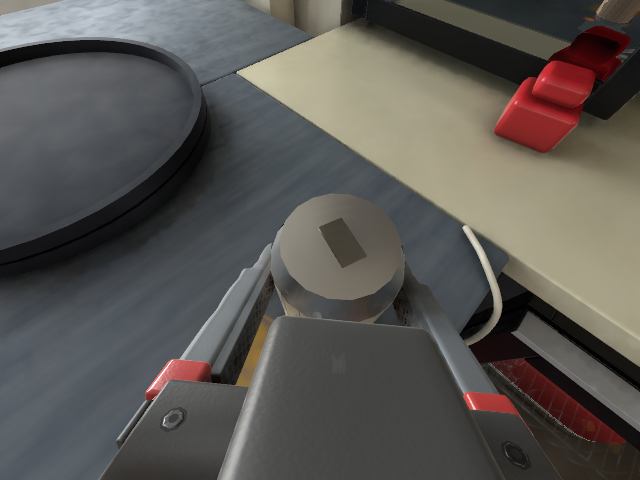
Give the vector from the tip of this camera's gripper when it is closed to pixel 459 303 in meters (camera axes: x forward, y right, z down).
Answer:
(0.051, 0.111, 0.042)

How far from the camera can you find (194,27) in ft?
1.527

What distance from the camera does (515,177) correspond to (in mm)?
296

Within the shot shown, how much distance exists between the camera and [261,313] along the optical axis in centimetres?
11.8

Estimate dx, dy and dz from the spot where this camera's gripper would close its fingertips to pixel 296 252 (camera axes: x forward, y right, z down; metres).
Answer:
(-0.059, -0.019, -0.008)

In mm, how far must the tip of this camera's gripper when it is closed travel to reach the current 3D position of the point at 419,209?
147

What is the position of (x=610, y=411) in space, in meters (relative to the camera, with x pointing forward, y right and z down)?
(0.284, 0.326, 0.192)

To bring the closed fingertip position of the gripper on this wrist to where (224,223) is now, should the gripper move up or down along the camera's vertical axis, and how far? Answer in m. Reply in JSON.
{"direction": "up", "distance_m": 0.030}

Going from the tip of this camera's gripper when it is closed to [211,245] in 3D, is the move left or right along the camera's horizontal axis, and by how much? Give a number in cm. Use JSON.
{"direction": "left", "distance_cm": 11.2}

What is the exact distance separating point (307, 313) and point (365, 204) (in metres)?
0.058

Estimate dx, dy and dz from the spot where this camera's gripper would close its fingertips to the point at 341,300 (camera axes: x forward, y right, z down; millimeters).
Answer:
(-68, -1, 11)

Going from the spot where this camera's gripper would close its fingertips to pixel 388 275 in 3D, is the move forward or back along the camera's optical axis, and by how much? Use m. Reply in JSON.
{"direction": "back", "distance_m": 0.064}

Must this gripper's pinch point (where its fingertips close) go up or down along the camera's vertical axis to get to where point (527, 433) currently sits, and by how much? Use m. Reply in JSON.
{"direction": "down", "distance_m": 0.027}

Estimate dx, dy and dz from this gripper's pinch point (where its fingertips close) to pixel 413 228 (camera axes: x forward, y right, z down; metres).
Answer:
(0.088, 0.085, -0.025)

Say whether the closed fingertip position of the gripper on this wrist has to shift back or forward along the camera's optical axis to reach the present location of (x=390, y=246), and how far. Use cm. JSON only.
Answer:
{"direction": "back", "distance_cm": 5.7}

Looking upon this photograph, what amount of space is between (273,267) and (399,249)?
0.188 ft

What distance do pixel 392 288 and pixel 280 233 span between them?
0.057 meters

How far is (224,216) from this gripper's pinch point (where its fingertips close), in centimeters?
14.4

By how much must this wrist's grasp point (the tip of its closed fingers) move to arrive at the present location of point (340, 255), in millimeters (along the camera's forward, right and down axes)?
(-61, 0, -7)

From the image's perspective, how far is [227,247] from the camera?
0.787 ft
